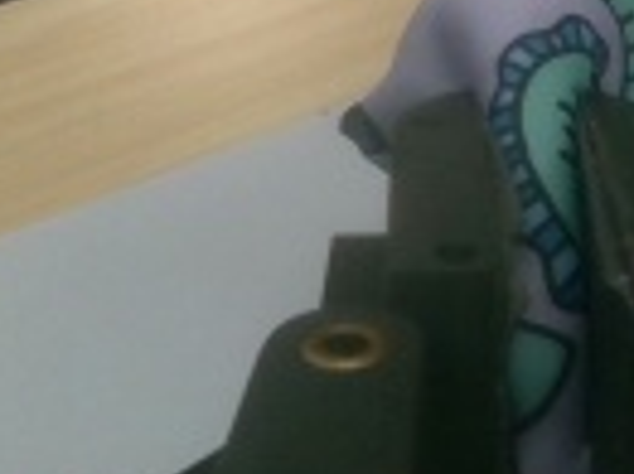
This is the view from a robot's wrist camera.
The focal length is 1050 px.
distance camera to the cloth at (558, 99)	0.115 metres.
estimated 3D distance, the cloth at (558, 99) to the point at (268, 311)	0.149 metres.
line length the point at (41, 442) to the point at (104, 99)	0.117 metres.
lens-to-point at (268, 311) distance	0.255 metres.
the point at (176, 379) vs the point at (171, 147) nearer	The point at (176, 379).
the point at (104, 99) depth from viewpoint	0.321 metres.
